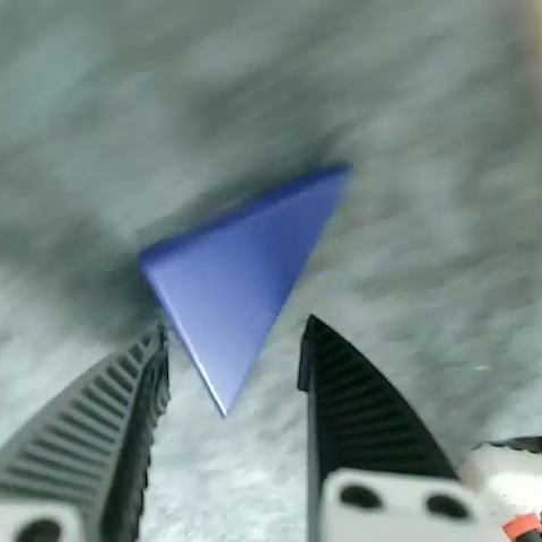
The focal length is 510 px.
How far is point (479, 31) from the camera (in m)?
0.102
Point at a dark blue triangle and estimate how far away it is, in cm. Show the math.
Pixel: (223, 279)
Edges: (180, 236), (288, 292)
Apparent span = sqrt((288 - 180)**2 + (292 - 236)**2) = 122 px
True span ~ 2.9 cm
Distance = focal length * true span / apparent span = 510 * 2.9 / 122 = 12.1 cm
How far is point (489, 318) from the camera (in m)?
0.172
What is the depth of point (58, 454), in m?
0.087
